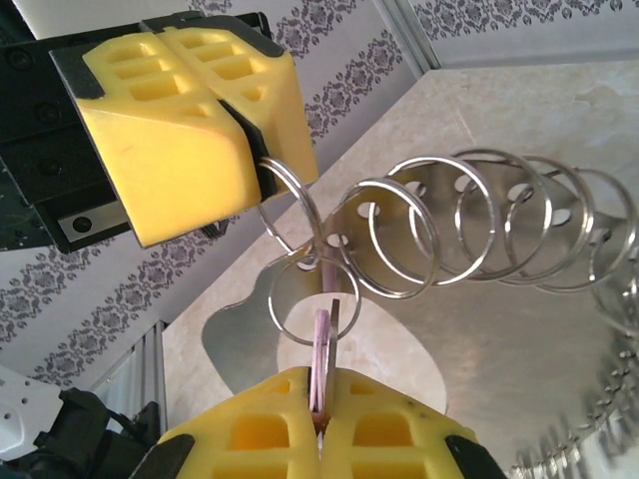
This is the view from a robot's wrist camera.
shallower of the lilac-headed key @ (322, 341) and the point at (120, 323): the lilac-headed key @ (322, 341)
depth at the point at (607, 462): 0.23 metres
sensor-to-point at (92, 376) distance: 0.75 metres
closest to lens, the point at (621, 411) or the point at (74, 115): the point at (74, 115)
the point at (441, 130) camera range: 0.58 metres
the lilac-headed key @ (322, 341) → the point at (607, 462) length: 0.25 metres
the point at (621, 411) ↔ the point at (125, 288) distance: 0.72 metres
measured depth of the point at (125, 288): 0.72 metres
